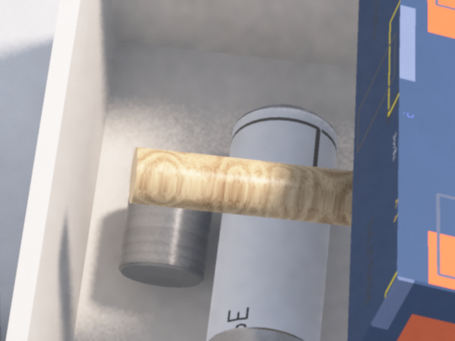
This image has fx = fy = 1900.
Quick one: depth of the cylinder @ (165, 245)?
92.5 cm
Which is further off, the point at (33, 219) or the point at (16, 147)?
The point at (16, 147)
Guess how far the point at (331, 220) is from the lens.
83.1 cm
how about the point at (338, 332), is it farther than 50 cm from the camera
Yep
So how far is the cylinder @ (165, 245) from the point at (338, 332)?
10.1 cm
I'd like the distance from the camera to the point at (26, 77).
100.1 cm
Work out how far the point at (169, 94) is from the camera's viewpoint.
99.4 cm
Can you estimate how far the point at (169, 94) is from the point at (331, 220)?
19.0 cm
